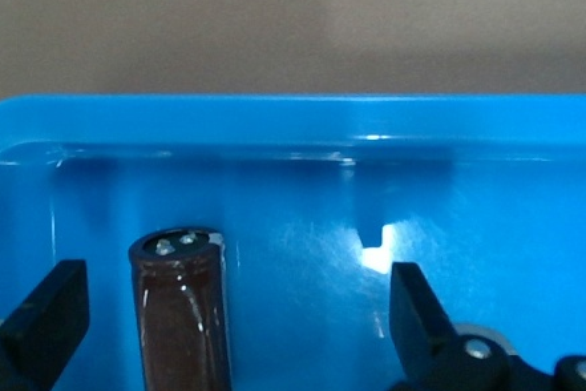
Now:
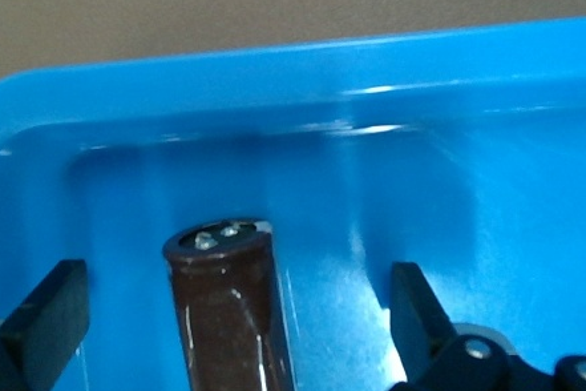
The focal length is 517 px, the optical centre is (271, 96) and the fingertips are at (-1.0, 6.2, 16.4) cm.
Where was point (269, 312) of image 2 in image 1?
[214, 311]
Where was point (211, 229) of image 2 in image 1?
[172, 236]
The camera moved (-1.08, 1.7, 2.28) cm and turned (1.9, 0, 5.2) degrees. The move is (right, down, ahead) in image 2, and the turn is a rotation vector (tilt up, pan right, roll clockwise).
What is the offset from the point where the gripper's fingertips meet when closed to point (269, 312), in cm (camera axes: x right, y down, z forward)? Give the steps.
Match in image 1: (214, 311)
Lens distortion: small
With the camera's turn undone = (214, 311) rotated by (-1.9, 0, -5.2) degrees = (234, 336)
Parallax in x = 234 - 269 = -35 px
Pixels from centre = 234 - 271 = -37 px
Depth = (focal length * move right - pixels from centre * move ahead) / parallax = (517 * (-1.08) - (-37) * 2.28) / (-35) = (-558.36 - (-84.36)) / (-35) = -474 / (-35) = 13.5 cm
Right of the camera = (x - centre x) * depth / focal length = (269 - 271) * 13.5 / 517 = -0.1 cm
Down from the camera = (y - centre y) * depth / focal length = (312 - 96) * 13.5 / 517 = 5.6 cm
From the fingertips = (right, down, depth) - fingertips = (-0.1, 5.6, 13.5) - (-1.0, 6.2, 16.4) = (0.9, -0.6, -2.9) cm
Is that point where the fingertips would close? maybe
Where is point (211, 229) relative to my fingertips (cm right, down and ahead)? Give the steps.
Match in image 1: (172, 236)
Lens distortion: small
With the camera's turn undone = (172, 236) rotated by (-1.9, 0, -5.2) degrees = (185, 263)
Parallax in y = 263 - 229 = 34 px
Pixels from centre = 263 - 96 = 167 px
Depth = (focal length * move down - pixels from centre * move ahead) / parallax = (517 * 1.7 - 167 * 2.28) / 34 = (878.9 - 380.76) / 34 = 498.14 / 34 = 14.7 cm
Right of the camera = (x - centre x) * depth / focal length = (211 - 271) * 14.7 / 517 = -1.7 cm
Down from the camera = (y - centre y) * depth / focal length = (229 - 96) * 14.7 / 517 = 3.8 cm
From the fingertips = (right, down, depth) - fingertips = (-1.7, 3.8, 14.7) - (-1.0, 6.2, 16.4) = (-0.7, -2.4, -1.7) cm
Is that point where the fingertips would close? no
